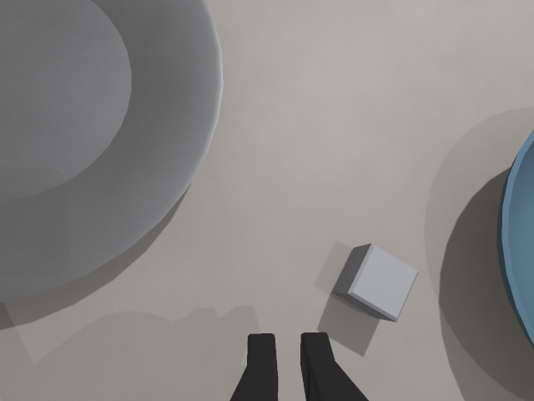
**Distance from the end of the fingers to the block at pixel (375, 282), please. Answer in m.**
0.053 m

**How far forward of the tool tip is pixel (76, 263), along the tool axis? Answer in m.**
0.032 m

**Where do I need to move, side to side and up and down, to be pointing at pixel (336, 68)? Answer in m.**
right 0.034 m; up 0.096 m

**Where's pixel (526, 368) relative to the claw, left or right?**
right

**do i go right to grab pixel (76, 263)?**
no

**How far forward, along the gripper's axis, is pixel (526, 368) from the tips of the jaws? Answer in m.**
0.045 m

